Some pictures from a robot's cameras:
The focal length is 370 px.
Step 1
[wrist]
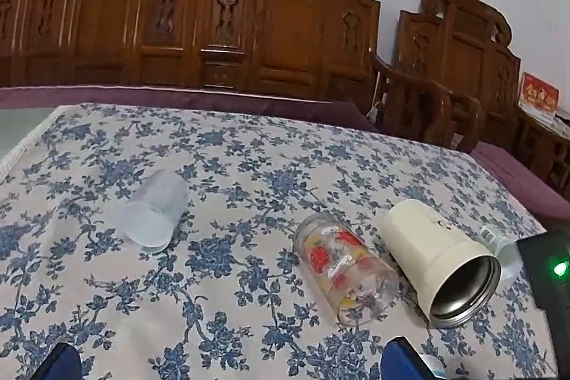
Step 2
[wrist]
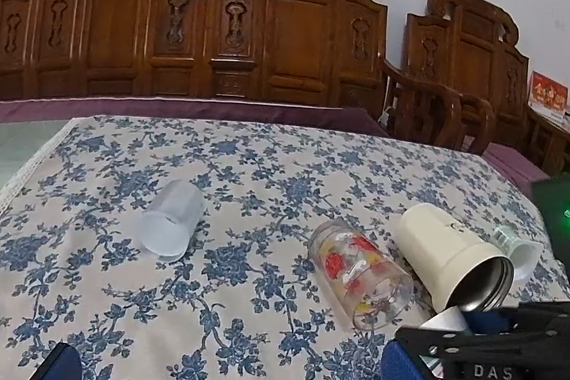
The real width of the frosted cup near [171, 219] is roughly 5 cm.
